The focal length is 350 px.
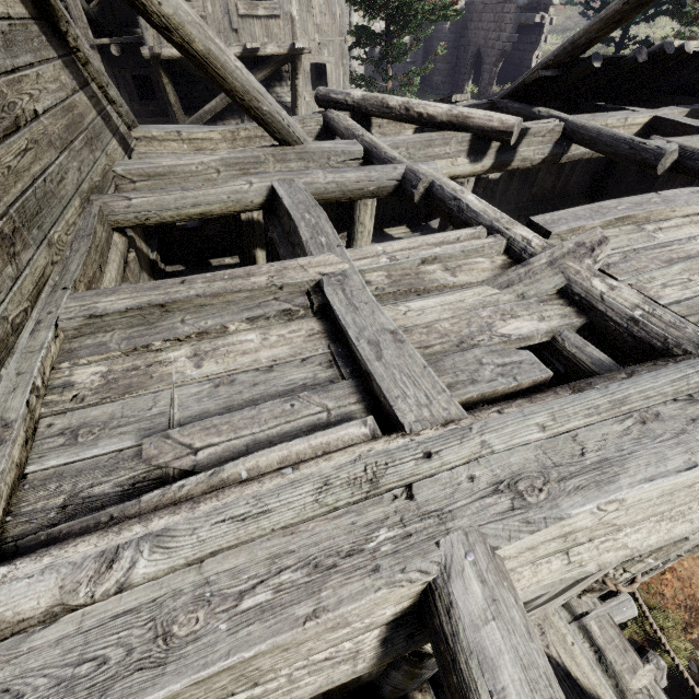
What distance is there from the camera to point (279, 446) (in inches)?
77.7

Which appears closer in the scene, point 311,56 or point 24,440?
point 24,440

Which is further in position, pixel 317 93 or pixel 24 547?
pixel 317 93

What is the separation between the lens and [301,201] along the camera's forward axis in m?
4.35

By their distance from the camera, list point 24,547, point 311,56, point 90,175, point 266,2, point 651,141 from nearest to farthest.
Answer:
point 24,547, point 90,175, point 651,141, point 266,2, point 311,56

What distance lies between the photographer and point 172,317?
2.93 metres

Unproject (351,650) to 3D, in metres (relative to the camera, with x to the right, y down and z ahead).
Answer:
(0.01, 1.42, 1.66)

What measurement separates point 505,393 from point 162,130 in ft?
27.6

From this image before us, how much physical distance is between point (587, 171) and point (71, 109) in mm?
13833

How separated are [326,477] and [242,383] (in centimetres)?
107

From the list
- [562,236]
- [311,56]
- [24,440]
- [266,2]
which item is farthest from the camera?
[311,56]

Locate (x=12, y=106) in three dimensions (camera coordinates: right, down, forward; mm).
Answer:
(-3005, -2166, 3111)

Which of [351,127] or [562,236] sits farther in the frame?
[351,127]

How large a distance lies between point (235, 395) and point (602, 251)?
3.40 m

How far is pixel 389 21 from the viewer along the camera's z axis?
52.3ft

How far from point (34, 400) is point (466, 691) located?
2.83 metres

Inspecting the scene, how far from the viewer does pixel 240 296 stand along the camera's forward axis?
121 inches

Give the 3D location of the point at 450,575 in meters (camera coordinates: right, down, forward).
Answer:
(0.43, 0.97, 1.50)

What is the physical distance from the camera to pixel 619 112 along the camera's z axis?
7933mm

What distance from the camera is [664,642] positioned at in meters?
3.25

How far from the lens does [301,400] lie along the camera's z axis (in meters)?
2.32

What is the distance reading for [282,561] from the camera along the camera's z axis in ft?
4.99

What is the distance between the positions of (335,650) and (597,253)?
142 inches
